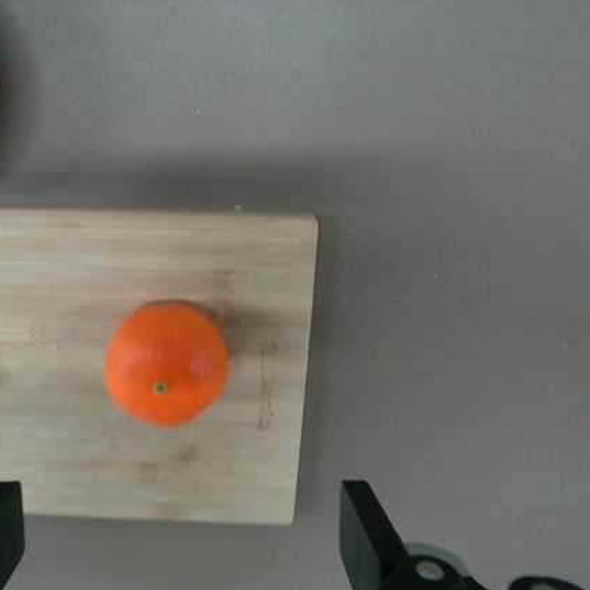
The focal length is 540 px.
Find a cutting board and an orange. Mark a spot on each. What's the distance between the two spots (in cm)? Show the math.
Cutting board: at (46, 450), depth ~ 39.3 cm
Orange: at (165, 363), depth ~ 30.3 cm
Gap across the image ~ 12.3 cm
Depth gap = 39.3 - 30.3 = 9.0 cm
Straight-line distance = sqrt(gap across the image**2 + depth gap**2) = sqrt(12.3**2 + 9.0**2) = 15.2 cm
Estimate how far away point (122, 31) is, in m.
0.306
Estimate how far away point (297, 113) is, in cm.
31.8
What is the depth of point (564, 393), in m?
0.378
